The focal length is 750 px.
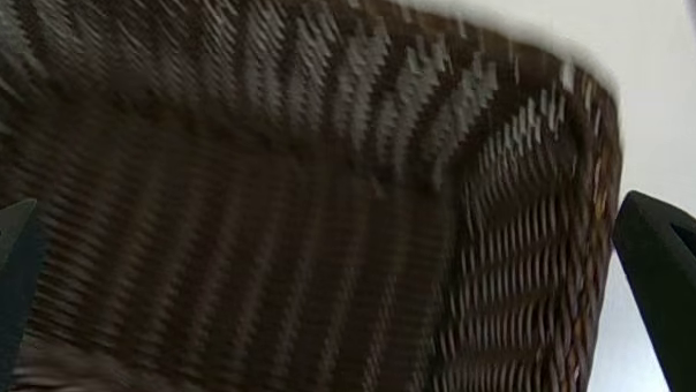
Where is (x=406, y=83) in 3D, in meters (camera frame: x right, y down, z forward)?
(0.022, -0.046, 0.316)

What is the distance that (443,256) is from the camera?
35.3 centimetres

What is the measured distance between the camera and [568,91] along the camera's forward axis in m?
0.300

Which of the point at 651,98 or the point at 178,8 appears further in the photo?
the point at 651,98

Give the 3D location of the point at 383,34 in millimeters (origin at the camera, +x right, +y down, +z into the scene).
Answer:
(12, -63, 300)

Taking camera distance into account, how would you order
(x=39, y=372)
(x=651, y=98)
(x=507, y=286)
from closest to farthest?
1. (x=39, y=372)
2. (x=507, y=286)
3. (x=651, y=98)

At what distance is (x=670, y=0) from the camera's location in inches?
16.53

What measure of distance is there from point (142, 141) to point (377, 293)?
13.4 centimetres

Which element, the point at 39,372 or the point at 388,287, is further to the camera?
the point at 388,287

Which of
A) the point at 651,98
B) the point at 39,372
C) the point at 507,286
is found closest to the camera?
the point at 39,372

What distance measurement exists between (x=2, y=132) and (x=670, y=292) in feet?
1.032

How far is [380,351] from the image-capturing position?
33.6 cm

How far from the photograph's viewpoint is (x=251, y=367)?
327 mm

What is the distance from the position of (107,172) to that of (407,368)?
0.548 ft

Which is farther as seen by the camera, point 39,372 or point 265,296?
point 265,296

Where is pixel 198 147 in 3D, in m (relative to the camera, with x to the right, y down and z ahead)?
(-0.073, -0.023, 0.356)

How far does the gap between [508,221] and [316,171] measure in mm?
93

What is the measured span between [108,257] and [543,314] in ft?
0.625

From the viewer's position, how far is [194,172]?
352 millimetres

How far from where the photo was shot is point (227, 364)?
0.326 meters

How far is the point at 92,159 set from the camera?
34.7cm

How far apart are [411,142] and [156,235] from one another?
0.125 meters

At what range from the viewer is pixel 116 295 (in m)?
0.330
